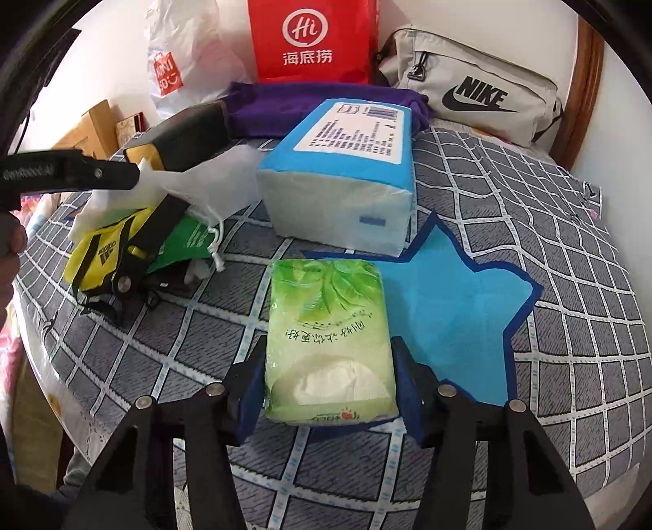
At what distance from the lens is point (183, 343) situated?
12.6 centimetres

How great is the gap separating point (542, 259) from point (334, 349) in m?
0.19

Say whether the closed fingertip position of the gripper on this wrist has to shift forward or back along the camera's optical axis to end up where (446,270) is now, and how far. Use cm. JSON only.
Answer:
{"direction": "forward", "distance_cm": 1.9}

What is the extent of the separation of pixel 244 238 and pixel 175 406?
0.13 m

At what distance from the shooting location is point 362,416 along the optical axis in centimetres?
8.3

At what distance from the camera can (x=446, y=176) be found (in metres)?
0.22

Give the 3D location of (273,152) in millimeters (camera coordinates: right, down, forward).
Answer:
(-36, -77, 138)

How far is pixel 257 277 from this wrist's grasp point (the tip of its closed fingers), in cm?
6.2

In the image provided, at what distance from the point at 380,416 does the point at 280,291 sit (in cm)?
6.6

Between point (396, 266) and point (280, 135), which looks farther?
point (280, 135)

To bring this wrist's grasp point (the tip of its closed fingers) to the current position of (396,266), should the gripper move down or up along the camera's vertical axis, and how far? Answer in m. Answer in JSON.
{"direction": "up", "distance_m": 0.043}

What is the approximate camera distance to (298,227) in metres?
0.16

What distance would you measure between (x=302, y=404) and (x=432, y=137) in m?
0.34

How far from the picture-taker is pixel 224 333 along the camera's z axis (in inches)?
5.10

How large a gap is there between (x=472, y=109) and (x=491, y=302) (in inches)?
14.97

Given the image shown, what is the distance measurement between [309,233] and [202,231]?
0.231 ft

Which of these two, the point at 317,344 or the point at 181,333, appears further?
the point at 181,333

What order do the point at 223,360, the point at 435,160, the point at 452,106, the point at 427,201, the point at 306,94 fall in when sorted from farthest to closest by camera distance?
the point at 306,94, the point at 452,106, the point at 435,160, the point at 427,201, the point at 223,360

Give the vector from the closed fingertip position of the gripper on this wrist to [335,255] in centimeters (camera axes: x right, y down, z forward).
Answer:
(0.1, -5.0, 2.8)

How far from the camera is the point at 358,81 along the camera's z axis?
35.3 centimetres

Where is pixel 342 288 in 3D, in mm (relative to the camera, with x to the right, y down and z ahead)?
(5, 5, 109)

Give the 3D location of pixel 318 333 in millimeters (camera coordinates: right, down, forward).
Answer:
(-5, 22, 96)

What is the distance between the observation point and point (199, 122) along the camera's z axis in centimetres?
21.7

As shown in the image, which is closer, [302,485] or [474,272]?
[302,485]

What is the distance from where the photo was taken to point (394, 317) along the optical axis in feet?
0.43

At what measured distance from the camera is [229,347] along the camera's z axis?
12.5 centimetres

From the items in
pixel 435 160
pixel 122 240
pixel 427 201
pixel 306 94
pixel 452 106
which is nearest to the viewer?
pixel 122 240
